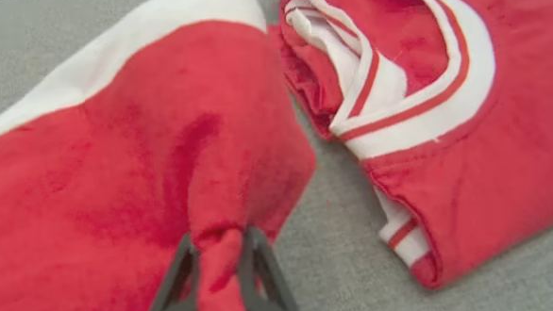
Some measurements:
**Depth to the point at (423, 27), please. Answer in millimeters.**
225 millimeters

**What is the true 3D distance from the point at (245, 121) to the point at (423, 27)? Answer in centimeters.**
15.3 centimeters

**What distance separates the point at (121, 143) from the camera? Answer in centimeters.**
11.7 centimeters

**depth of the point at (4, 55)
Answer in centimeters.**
26.8 centimeters

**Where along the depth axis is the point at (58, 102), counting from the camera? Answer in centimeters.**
12.9 centimeters

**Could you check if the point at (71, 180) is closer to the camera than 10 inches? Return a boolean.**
true

